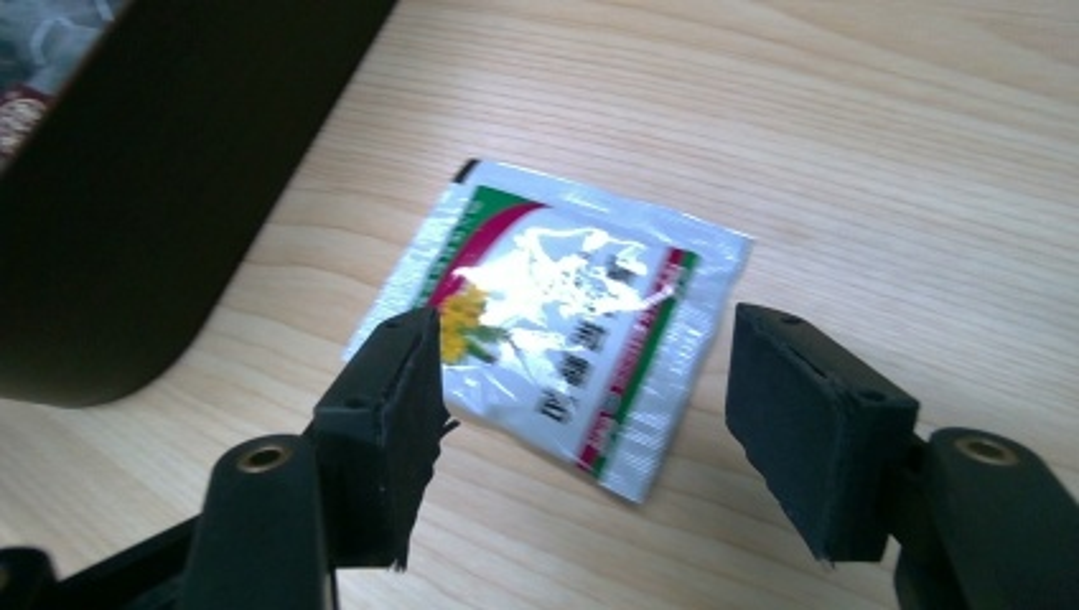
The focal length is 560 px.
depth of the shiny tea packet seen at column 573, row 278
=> Around 137 mm.
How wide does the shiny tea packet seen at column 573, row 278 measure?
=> Around 83 mm.
